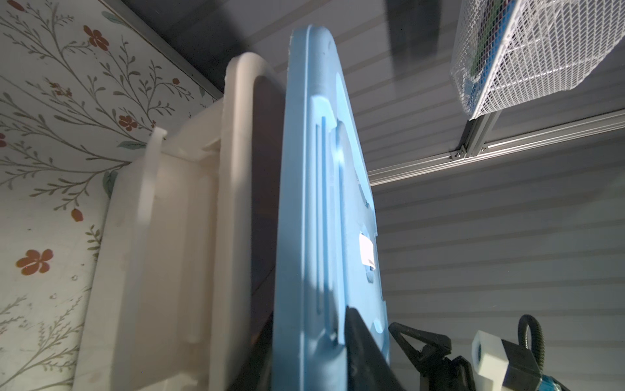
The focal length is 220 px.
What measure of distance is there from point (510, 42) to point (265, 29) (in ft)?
0.92

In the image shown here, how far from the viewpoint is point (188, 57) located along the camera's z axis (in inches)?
13.01

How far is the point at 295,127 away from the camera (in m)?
0.09

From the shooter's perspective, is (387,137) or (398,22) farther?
(387,137)

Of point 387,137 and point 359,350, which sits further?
point 387,137

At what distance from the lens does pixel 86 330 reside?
6.36 inches

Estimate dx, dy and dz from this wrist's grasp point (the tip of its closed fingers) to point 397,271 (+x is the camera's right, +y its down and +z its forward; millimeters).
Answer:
(253, 160, 559)

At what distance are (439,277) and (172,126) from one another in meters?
0.69

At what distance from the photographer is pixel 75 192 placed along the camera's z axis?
177 mm

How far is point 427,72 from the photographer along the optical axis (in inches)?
15.20

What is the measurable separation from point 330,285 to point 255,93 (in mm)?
113

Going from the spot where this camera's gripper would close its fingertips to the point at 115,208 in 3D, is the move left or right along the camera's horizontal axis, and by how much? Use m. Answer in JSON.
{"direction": "left", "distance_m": 0.168}

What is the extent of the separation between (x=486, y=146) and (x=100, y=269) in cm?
81.7

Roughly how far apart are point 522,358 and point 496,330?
42.3 centimetres

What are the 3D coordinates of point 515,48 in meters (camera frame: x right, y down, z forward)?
(0.188, -0.128, 0.203)

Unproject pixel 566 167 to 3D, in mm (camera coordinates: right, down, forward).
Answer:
(646, -68, 557)

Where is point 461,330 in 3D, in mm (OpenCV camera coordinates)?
(377, 319, 555)

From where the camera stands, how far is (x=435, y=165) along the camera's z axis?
0.68 metres

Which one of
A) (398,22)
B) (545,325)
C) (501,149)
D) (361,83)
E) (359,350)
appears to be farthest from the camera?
(501,149)

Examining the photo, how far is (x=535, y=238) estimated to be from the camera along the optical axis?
0.54 m

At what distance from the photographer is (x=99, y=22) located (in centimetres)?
21.6

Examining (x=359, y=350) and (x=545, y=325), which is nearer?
(x=359, y=350)

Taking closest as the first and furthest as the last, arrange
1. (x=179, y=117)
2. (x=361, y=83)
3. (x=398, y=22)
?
(x=179, y=117)
(x=398, y=22)
(x=361, y=83)

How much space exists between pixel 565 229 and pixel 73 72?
899 mm

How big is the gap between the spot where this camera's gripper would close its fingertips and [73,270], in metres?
0.20

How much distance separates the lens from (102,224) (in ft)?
0.62

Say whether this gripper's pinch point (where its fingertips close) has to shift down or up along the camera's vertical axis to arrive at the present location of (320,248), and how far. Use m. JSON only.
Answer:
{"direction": "up", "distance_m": 0.034}
